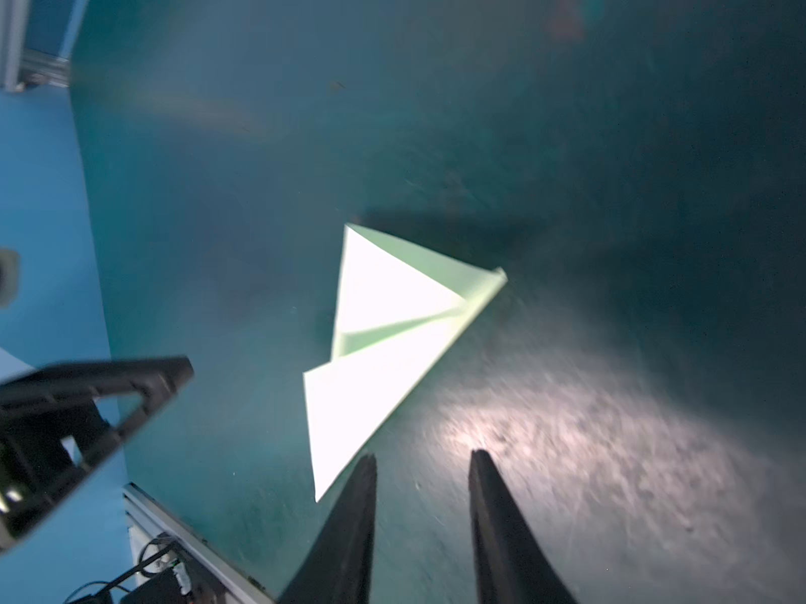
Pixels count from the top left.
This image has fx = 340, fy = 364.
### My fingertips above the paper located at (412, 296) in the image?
no

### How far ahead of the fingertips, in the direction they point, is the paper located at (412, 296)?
~8.9 cm

